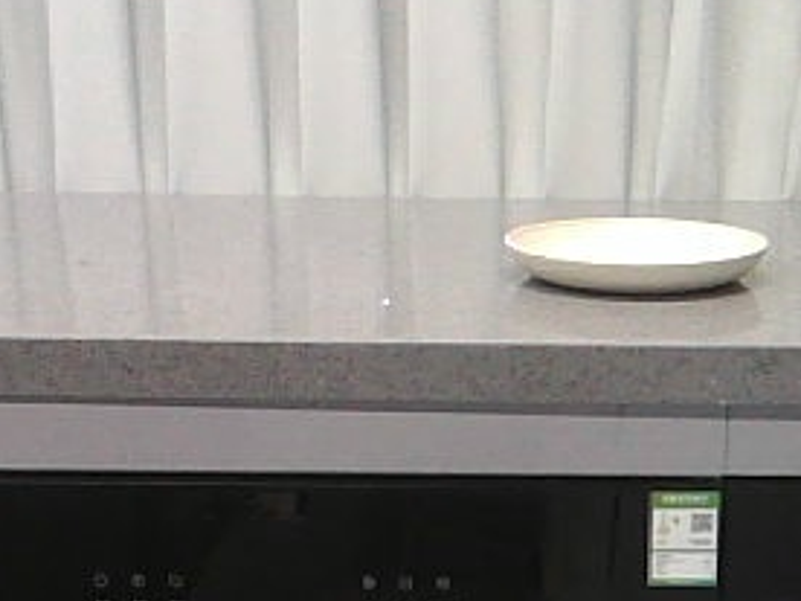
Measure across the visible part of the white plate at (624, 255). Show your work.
Real span: about 17.6 cm
Opposite edges: (515, 255), (764, 255)
Apparent span = 764 - 515 = 249 px
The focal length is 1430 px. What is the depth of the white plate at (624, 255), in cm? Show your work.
Distance from the camera = focal length * real span / apparent span = 1430 * 17.6 / 249 = 101.1 cm
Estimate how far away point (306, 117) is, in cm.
145.6
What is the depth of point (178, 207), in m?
1.39
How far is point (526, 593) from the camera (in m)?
0.94
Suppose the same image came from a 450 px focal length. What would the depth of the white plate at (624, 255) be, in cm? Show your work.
Distance from the camera = focal length * real span / apparent span = 450 * 17.6 / 249 = 31.8 cm
